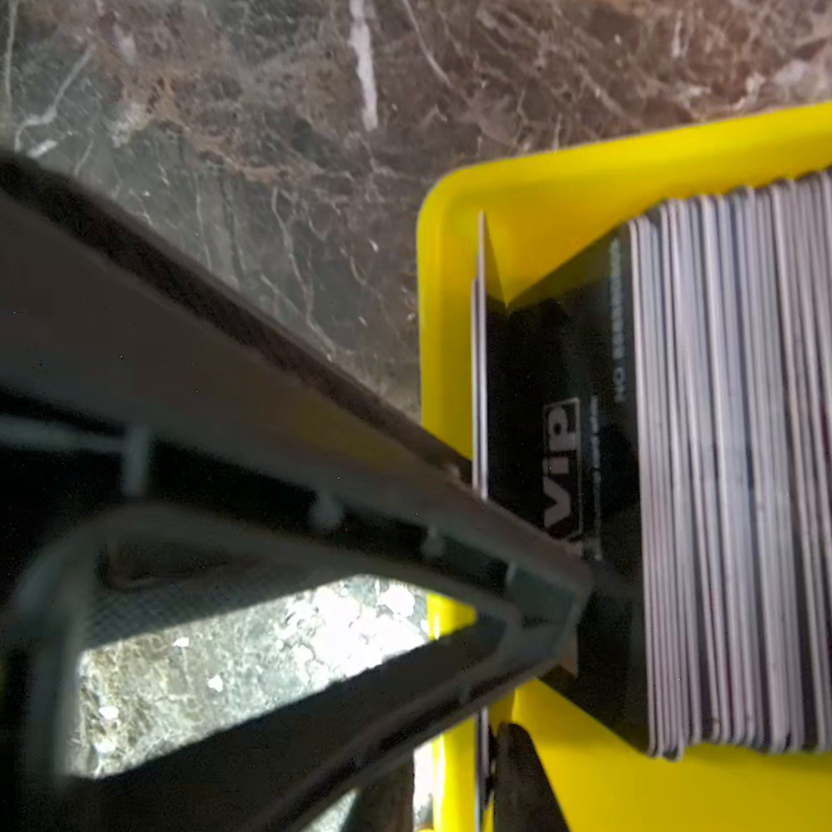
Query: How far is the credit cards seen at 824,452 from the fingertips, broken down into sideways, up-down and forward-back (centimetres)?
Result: right: 6.0 centimetres, up: 4.6 centimetres, forward: 1.5 centimetres
